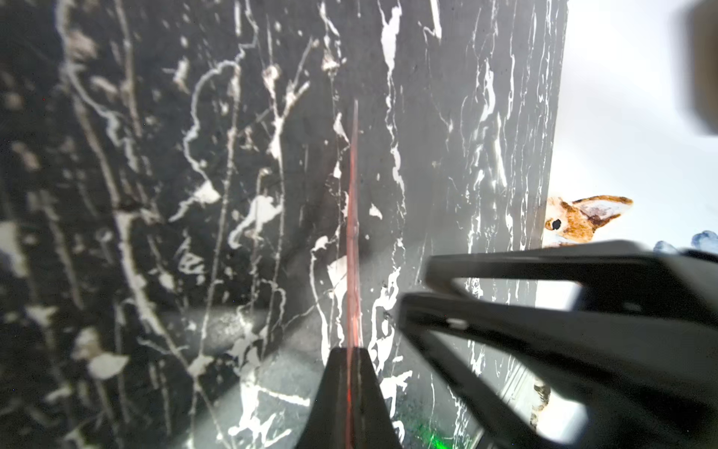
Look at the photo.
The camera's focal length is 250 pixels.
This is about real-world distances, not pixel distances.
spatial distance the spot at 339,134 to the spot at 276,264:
55 mm.
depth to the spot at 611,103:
354 mm.
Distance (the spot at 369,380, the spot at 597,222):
495 mm.
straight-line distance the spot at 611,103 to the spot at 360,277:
469 mm.
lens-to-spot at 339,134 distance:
104 mm.
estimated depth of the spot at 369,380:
74 mm.
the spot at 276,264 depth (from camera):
93 mm.
